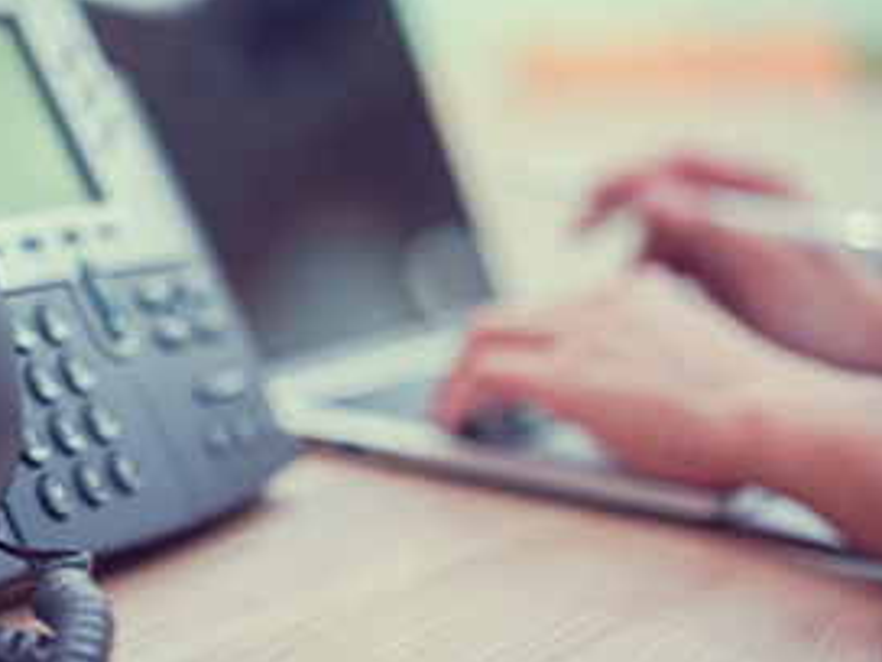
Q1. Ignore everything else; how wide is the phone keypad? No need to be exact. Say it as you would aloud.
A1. Seventy-two millimetres

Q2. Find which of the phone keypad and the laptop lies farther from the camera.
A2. The laptop

